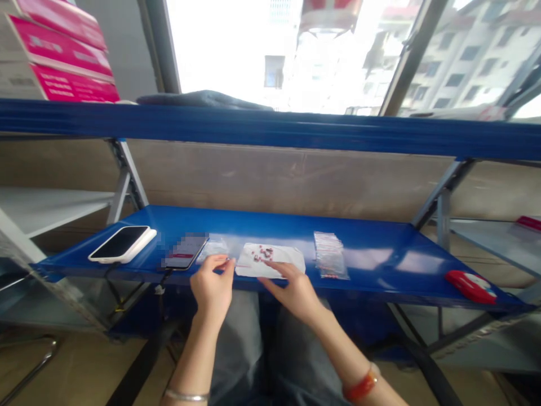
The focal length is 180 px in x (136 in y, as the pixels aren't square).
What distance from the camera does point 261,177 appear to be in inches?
39.98

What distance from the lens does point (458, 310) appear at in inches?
22.05

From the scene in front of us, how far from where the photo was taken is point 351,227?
2.314 ft

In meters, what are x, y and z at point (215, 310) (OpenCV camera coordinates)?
(-0.080, 0.211, 0.262)

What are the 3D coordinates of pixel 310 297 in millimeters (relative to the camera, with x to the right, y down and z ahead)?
(65, 205, 292)

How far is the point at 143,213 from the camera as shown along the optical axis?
2.470 feet

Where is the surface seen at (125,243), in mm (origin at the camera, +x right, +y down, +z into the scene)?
(-444, 164, 542)

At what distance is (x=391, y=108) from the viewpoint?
0.682 metres

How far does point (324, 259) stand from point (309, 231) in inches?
6.96

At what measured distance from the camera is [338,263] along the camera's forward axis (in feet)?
1.514

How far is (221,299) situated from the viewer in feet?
0.895

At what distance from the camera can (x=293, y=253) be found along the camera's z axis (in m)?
0.505

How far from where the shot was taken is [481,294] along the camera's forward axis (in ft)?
1.258

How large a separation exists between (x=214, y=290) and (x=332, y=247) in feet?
1.165
